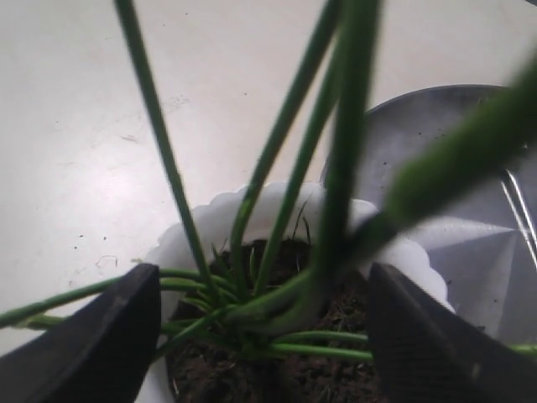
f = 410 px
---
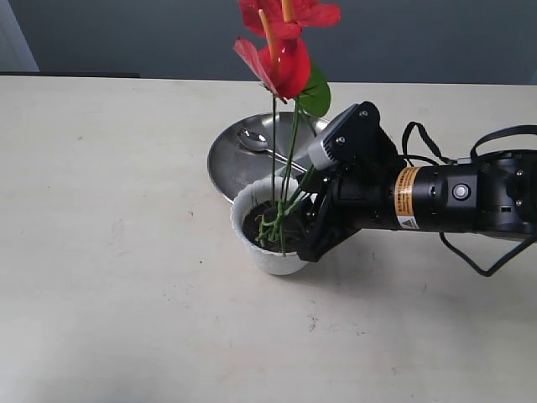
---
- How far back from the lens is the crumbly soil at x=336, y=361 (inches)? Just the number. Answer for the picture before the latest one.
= 6.6
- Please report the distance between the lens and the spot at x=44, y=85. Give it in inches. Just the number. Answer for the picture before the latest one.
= 14.2
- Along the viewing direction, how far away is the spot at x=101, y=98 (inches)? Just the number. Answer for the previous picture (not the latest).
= 13.7
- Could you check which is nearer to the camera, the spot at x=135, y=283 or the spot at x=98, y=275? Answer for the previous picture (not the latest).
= spot at x=135, y=283
